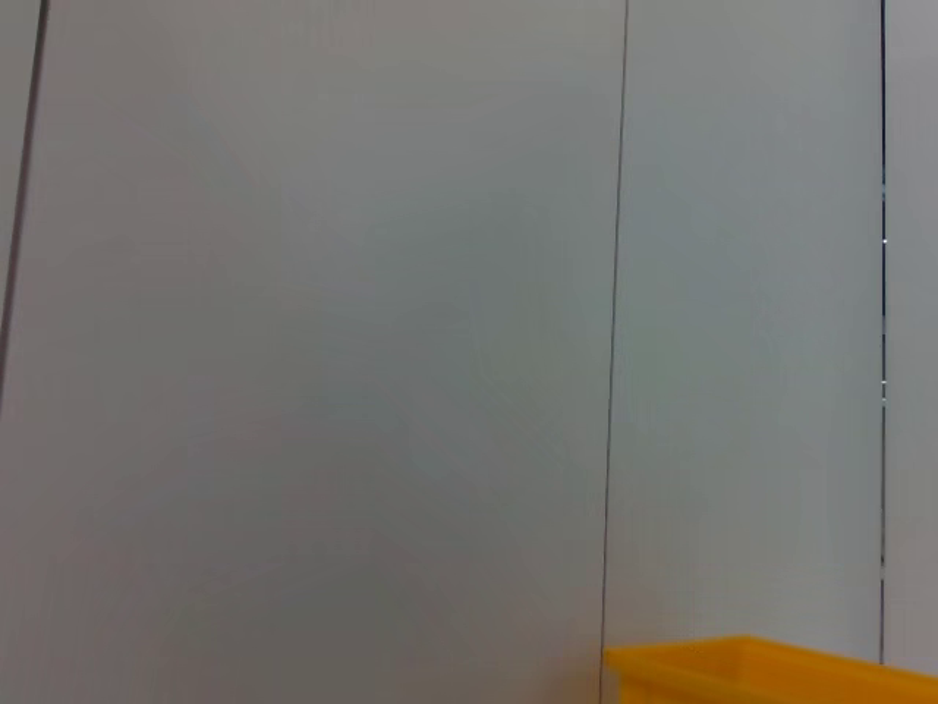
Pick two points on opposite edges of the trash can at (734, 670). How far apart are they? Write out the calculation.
Physical size ≈ 18.0 cm
Endpoints: (608, 670), (903, 670)
Size in pixels = 903 - 608 = 295 px
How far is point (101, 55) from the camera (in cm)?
42.8
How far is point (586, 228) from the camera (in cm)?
64.0
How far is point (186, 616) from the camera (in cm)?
43.9
